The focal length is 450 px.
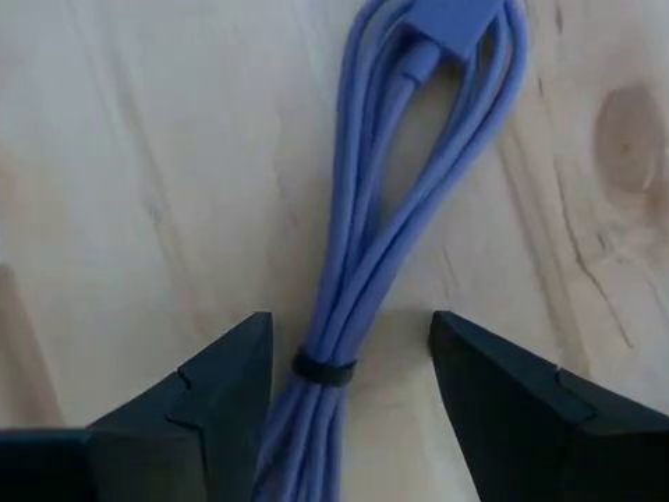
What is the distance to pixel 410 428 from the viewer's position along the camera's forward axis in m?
0.114

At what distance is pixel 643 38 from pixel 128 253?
0.133 metres

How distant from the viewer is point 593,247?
10.9cm

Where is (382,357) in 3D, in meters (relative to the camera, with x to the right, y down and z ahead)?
(0.012, 0.026, 0.113)

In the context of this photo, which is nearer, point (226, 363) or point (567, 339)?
point (226, 363)

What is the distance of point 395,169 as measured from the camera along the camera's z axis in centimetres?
10.8

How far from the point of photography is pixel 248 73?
0.353 ft

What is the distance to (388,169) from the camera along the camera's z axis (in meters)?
0.108

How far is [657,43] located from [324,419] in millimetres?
116

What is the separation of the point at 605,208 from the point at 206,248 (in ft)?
0.317

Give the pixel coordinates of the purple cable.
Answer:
(399, 209)

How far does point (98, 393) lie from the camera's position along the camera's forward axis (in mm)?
115

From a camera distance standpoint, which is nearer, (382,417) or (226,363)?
(226,363)

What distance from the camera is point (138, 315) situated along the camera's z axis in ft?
0.371

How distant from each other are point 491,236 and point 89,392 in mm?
110

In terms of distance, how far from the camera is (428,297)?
111mm

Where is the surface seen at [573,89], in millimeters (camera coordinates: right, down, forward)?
(56, -38, 106)
